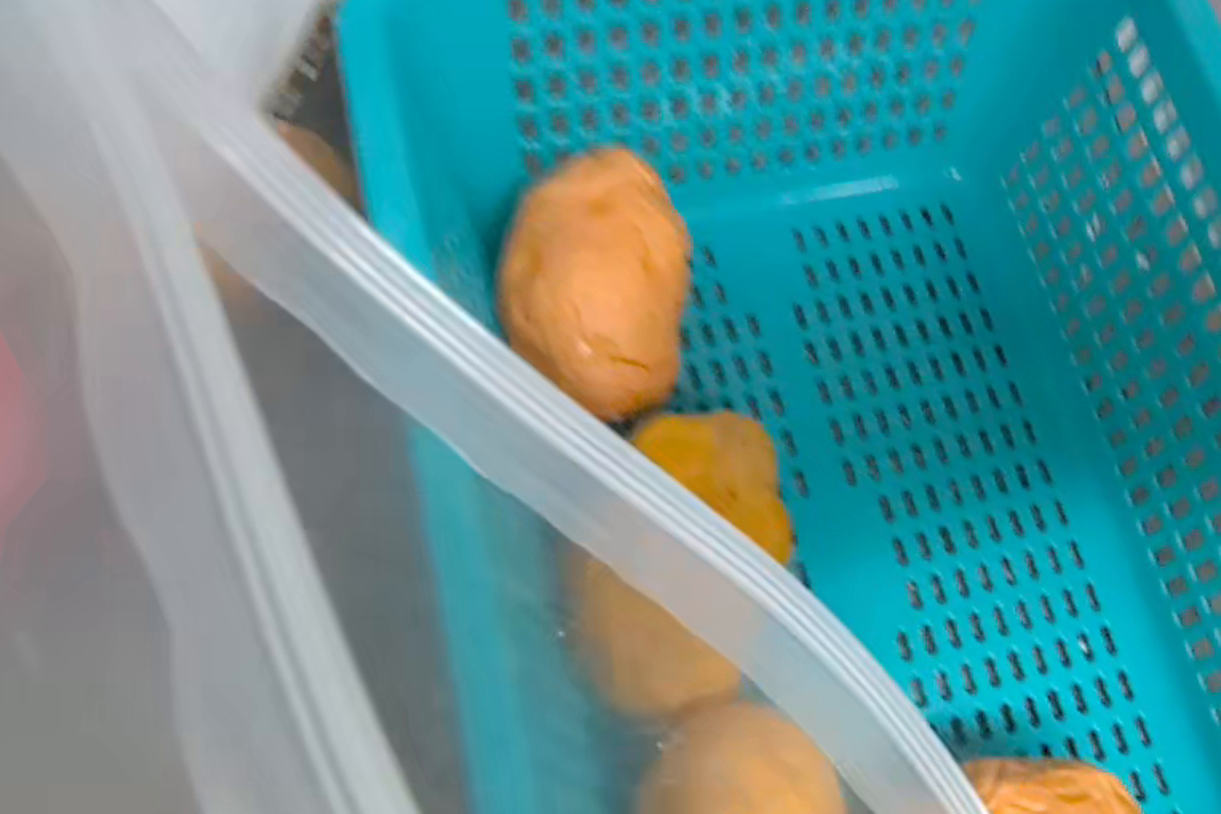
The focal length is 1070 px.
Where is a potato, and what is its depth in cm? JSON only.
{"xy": [601, 243], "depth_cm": 34.0}
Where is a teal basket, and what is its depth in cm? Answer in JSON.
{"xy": [1026, 317], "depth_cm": 40.8}
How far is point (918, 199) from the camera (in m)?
0.423
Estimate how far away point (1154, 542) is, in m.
0.367
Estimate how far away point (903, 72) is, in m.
0.389
